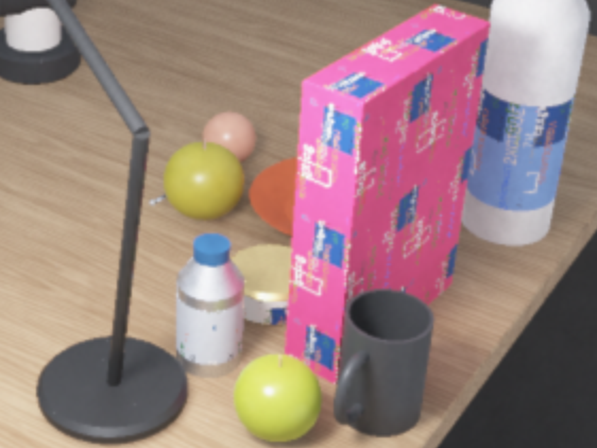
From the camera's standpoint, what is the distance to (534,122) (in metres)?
1.210

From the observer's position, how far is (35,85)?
1.507 metres

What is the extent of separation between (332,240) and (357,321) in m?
0.075

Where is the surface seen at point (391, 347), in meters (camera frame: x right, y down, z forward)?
(0.071, 0.094, 0.994)

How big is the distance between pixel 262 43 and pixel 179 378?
0.679 metres

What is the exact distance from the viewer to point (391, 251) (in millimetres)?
1085

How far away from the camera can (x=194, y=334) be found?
3.502 ft

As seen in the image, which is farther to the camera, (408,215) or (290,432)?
(408,215)

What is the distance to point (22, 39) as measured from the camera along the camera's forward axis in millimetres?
1498

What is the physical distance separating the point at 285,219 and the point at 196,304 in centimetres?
25.8

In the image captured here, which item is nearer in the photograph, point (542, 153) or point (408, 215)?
point (408, 215)

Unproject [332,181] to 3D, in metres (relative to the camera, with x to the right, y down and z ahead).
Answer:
(0.026, -0.033, 0.996)

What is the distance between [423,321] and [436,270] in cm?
14.8

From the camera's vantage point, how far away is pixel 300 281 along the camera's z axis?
1.066 m

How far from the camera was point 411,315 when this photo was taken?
1.051 m

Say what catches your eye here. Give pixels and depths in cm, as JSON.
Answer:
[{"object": "box", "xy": [381, 175], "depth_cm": 101.4}, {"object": "mug", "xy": [383, 366], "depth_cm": 100.5}, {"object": "ball", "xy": [232, 134], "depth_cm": 134.5}, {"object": "bottle", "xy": [209, 311], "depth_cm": 105.1}]

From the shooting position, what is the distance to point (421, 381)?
3.388 feet
